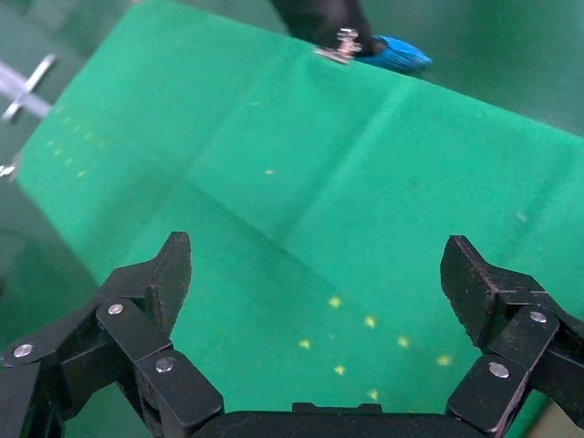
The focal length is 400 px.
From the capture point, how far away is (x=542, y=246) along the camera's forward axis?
46.9 cm

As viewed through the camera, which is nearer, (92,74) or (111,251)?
(111,251)

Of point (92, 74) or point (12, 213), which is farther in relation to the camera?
point (12, 213)

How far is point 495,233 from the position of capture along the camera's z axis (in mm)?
496

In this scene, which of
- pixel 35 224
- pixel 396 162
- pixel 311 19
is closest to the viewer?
pixel 396 162

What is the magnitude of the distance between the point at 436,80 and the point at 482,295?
0.551 metres

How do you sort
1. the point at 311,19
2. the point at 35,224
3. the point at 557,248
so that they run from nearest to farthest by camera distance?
the point at 557,248 < the point at 311,19 < the point at 35,224

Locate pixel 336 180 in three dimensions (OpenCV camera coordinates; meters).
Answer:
(0.068, -0.060, 0.615)

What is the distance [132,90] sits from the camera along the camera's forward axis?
92.4 centimetres

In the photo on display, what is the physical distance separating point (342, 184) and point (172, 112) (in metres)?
0.437

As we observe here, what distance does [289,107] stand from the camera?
694 mm

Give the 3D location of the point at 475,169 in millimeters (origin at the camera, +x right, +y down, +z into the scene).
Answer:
(245, -66, 528)

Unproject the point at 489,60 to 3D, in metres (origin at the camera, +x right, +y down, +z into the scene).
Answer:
(0.284, -0.228, 0.570)

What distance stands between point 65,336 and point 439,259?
0.490 m

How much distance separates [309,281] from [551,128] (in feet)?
1.242

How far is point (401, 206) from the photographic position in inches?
21.99

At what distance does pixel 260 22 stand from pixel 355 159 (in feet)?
1.407

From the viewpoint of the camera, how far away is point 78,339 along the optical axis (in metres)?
0.095

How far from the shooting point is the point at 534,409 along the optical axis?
0.428 m

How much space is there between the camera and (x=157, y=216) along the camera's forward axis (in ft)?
2.525

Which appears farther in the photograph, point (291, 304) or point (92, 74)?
point (92, 74)

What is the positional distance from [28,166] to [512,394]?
3.999 feet

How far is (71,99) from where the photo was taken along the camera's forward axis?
1033 mm
